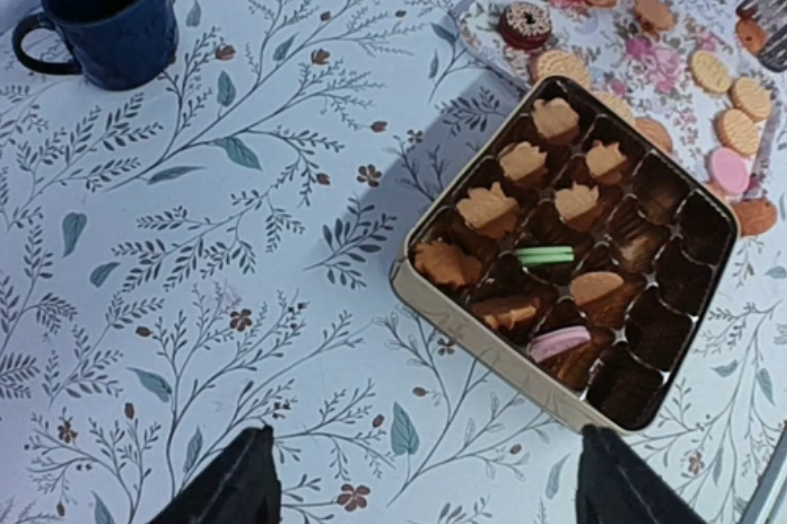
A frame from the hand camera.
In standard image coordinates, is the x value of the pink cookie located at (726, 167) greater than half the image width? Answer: yes
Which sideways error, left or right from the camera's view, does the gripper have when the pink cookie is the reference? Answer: left
